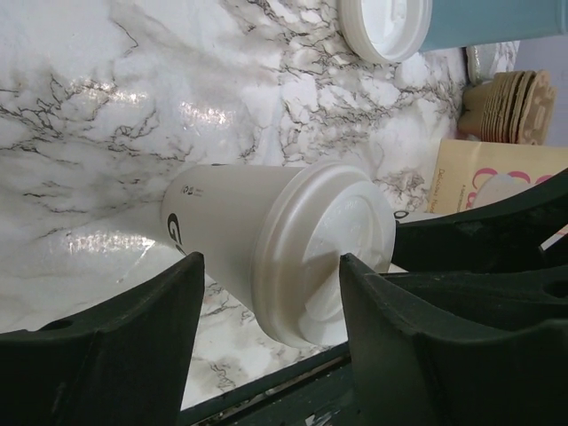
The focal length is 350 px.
### How much does the wrist need to advance for the fingertips to be even with the white lid at 385,31?
roughly 24.0 centimeters

### How far must I translate sideways so my jaws align with the white lid at 385,31?
right 9.4 centimeters

